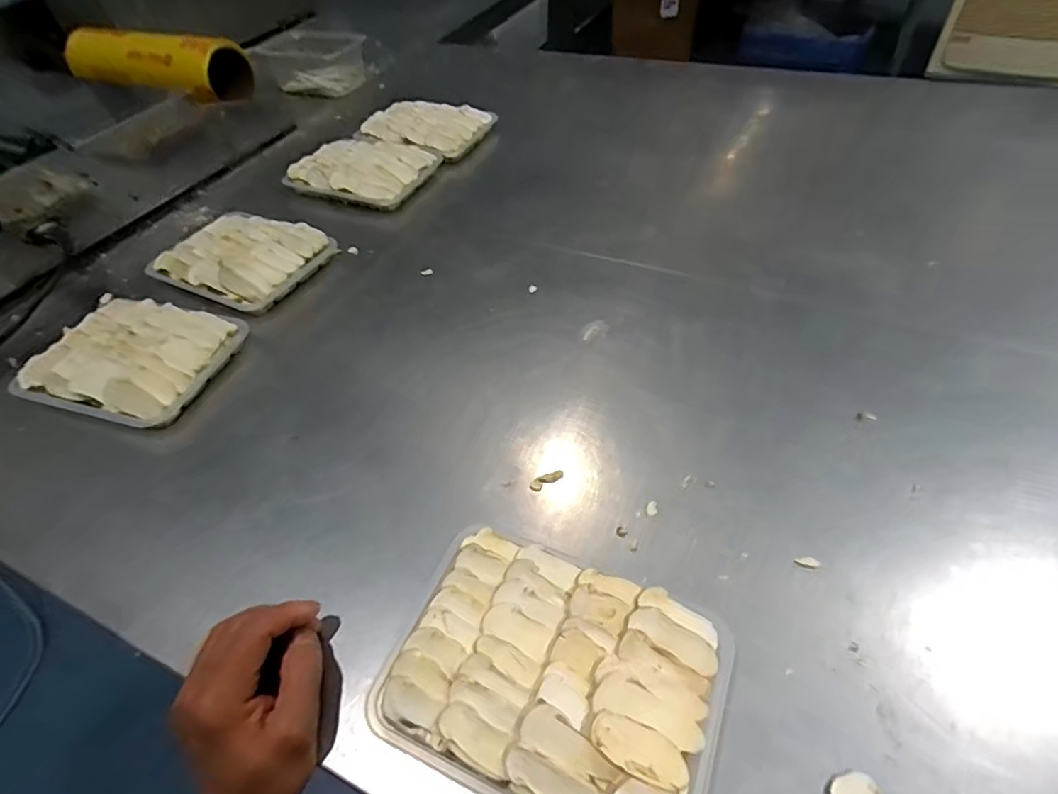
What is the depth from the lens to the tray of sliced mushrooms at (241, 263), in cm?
63.1
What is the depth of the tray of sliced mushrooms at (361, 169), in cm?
74.9
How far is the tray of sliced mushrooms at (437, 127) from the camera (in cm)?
82.4
